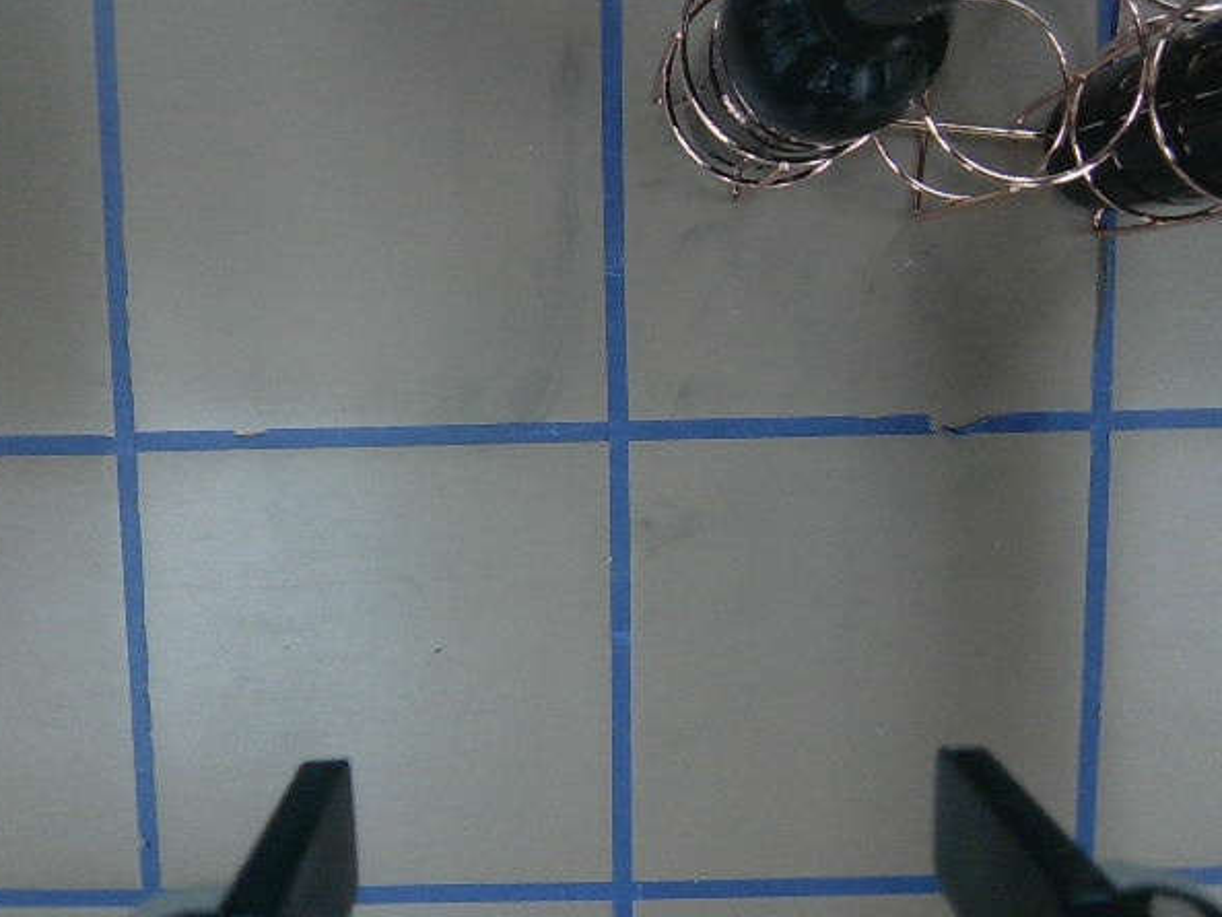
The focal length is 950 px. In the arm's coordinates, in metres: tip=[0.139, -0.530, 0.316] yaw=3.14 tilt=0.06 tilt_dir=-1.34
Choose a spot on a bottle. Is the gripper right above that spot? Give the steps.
Bottle: at (835, 11)
Spot straight below the gripper: (603, 518)
Offset right in the picture ≈ 0.064 m
Offset up in the picture ≈ 0.168 m
Picture right, in the arm's axes = (cos(yaw), sin(yaw)) = (cos(3.14), sin(3.14)) = (-1.000, 0.002)
Picture up, in the arm's axes = (-sin(yaw), cos(yaw)) = (-0.002, -1.000)
Move = offset right · picture right + offset up · picture up = 0.064 · (-1.000, 0.002) + 0.168 · (-0.002, -1.000) = (-0.064, -0.168) m
Target = tip + move = (0.139, -0.530) + (-0.064, -0.168) = (0.075, -0.698) m
Length of the move = √((-0.064)² + (-0.168)²) = 0.180 m
Lined up (within 0.02 m)? 0.180 ≥ 0.02, so no
